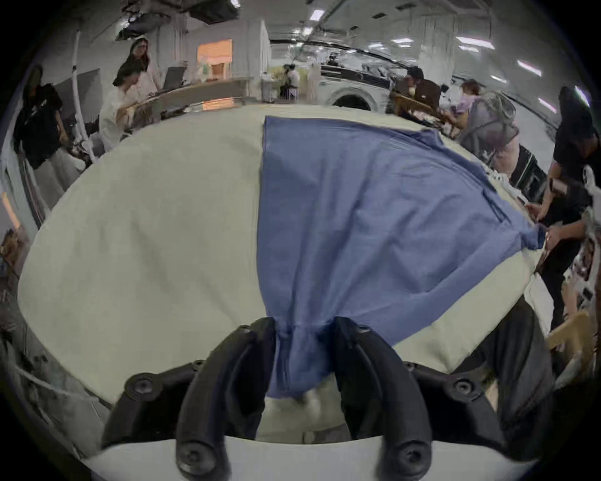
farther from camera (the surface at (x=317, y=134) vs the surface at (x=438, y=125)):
The surface at (x=438, y=125)
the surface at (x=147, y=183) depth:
19.6 cm
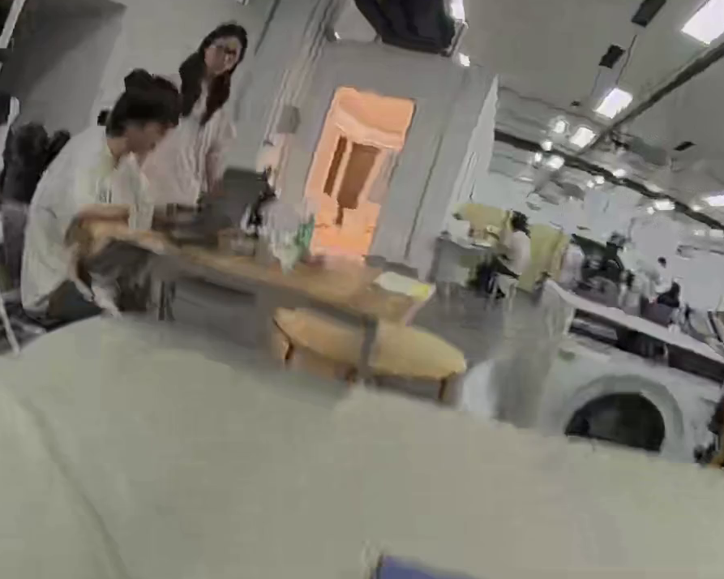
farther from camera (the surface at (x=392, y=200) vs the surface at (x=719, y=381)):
The surface at (x=392, y=200)
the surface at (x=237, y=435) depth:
66.5 cm
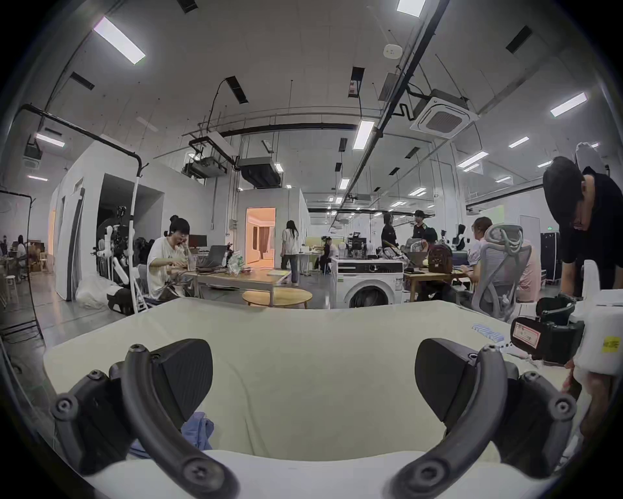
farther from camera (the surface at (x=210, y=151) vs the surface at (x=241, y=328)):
The surface at (x=210, y=151)
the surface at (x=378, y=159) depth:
738.4 cm
